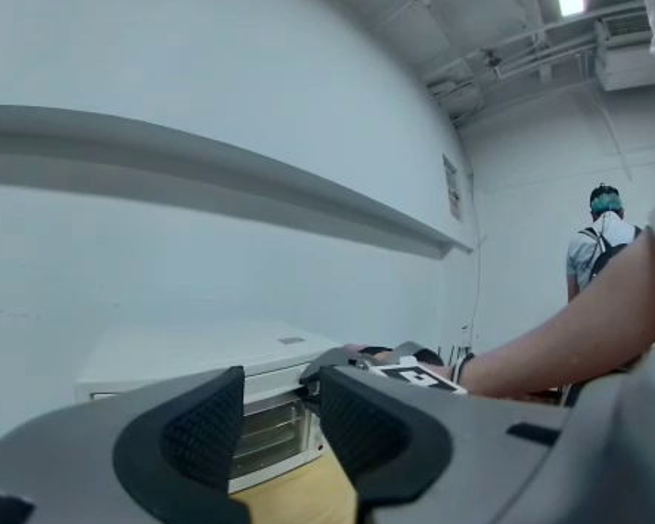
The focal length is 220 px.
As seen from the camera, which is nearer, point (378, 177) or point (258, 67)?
point (258, 67)

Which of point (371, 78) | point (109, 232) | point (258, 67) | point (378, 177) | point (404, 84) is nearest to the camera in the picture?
point (109, 232)

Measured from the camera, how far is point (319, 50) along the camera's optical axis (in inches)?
34.17

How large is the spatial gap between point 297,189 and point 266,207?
0.169 m

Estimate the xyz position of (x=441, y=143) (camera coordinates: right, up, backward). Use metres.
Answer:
(1.144, 1.124, -1.963)

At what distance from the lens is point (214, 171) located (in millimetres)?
668

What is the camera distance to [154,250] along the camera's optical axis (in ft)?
1.736

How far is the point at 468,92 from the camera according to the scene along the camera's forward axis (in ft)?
6.769

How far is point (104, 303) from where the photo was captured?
1.385 feet

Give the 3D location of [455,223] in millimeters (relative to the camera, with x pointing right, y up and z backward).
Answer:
(1163, 338, -1933)

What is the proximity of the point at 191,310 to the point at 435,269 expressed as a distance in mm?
1913

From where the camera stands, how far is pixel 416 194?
1375 mm

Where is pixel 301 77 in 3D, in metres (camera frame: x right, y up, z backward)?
(-0.078, 0.772, -0.768)

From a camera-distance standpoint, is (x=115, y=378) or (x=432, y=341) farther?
(x=432, y=341)

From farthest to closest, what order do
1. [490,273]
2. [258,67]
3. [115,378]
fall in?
[490,273] → [258,67] → [115,378]

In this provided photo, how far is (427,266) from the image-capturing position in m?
1.790

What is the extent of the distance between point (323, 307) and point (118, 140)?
3.228 ft

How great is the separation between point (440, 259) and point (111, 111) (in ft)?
7.628

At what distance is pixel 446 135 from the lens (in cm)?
215.8

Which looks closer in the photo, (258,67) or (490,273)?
(258,67)

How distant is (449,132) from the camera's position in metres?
2.282

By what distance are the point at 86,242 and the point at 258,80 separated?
2.520 ft

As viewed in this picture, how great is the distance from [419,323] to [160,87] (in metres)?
1.957
